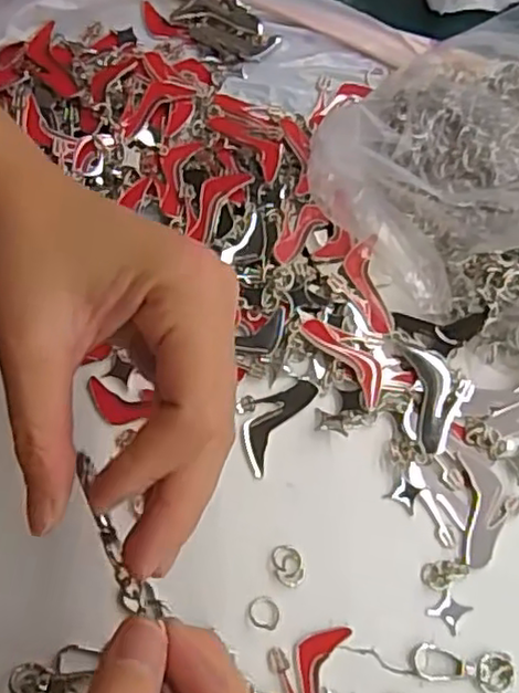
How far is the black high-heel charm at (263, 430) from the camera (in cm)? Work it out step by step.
Endpoints: (314, 382), (252, 474)
Real size: about 4.9 cm
Apparent size = sqrt((314 - 252)^2 + (474 - 382)^2) = 111 px
Focal length: about 710 px
Depth = focal length * real size / apparent size = 710 * 4.9 / 111 = 31.3 cm
